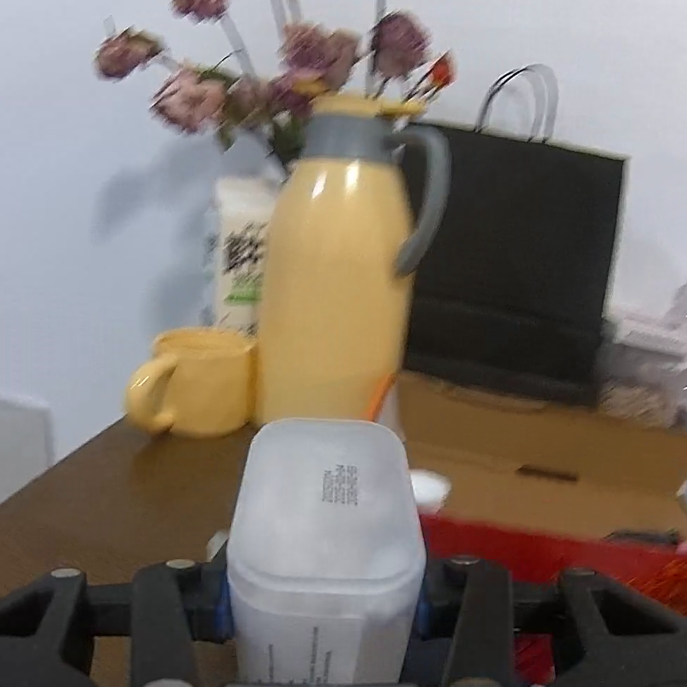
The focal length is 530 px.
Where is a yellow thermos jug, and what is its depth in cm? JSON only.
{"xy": [345, 251], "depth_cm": 42.1}
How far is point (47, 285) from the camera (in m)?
0.785
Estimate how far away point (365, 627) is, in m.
0.103
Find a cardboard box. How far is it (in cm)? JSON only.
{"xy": [545, 478], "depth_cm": 45.6}
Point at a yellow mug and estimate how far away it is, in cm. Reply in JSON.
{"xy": [195, 388], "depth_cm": 45.3}
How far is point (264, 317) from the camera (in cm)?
47.1
